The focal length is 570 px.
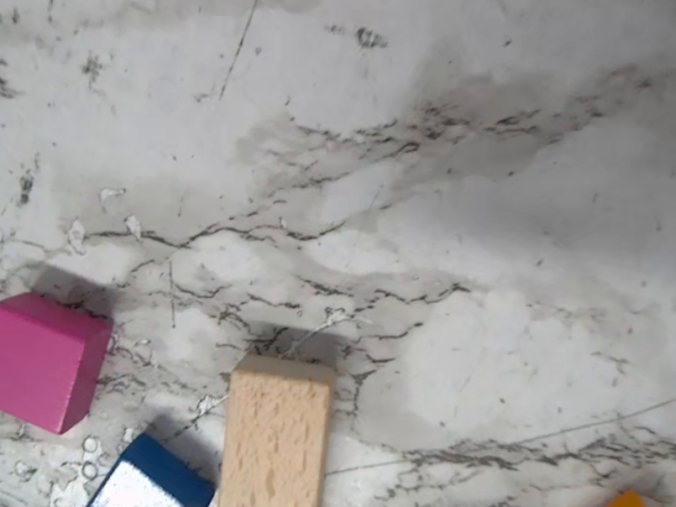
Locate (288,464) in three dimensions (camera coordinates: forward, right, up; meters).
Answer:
(0.167, -0.014, -0.057)

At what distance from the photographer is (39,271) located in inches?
7.21

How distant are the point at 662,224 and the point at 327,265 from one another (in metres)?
0.10

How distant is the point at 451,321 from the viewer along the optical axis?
0.17 meters

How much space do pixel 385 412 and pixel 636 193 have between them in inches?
3.77

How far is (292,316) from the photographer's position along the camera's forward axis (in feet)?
0.57

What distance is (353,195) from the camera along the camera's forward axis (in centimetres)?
16.8

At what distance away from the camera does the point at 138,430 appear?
7.34 inches

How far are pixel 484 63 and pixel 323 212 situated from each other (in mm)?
62

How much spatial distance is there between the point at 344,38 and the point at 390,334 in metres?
0.08

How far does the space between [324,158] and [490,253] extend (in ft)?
0.18

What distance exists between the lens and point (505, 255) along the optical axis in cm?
16.5

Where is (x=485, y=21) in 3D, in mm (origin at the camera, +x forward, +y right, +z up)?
(158, 43, 63)

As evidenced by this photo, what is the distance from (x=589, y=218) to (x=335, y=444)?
0.10 m

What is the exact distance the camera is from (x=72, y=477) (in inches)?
7.52

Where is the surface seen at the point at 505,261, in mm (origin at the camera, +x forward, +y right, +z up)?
(166, 50, -2)

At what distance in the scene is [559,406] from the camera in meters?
0.17

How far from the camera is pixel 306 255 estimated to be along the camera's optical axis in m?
0.17
